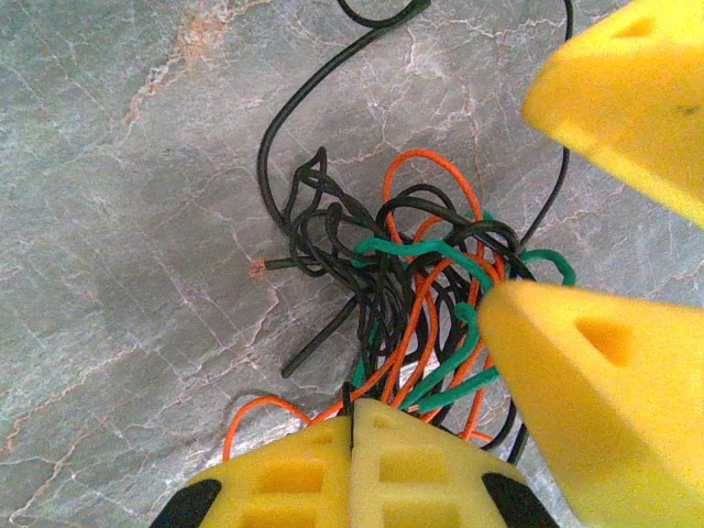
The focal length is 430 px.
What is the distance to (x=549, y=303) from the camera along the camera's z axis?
5.4cm

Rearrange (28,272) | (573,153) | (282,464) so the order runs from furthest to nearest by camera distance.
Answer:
(573,153) > (28,272) > (282,464)

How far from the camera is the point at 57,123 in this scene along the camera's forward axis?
106 millimetres

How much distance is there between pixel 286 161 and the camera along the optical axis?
0.126 meters

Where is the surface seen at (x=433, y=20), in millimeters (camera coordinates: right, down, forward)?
(27, -76, 133)

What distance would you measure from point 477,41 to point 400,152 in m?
0.045

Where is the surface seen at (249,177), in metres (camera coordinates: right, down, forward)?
(-0.028, -0.025, 0.124)

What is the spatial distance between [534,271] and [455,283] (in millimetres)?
52

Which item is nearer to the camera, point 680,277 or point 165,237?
point 165,237

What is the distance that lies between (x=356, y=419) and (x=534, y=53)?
0.451 feet

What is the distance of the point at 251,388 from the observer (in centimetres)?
13.4

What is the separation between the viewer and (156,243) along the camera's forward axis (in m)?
0.119

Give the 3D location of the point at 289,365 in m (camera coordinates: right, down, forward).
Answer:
(-0.018, 0.031, 0.135)

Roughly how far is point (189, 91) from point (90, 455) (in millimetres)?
106

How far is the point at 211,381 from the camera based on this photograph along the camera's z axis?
0.426ft

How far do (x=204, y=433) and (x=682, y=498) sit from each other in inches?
4.80

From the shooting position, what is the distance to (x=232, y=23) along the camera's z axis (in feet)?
0.378

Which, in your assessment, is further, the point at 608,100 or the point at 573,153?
the point at 573,153

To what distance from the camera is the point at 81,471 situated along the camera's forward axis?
12.2cm

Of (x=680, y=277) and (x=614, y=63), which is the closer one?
(x=614, y=63)

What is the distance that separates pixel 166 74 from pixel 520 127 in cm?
11.4

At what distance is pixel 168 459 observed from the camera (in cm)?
13.0

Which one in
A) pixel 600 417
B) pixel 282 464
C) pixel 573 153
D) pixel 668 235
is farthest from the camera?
pixel 668 235
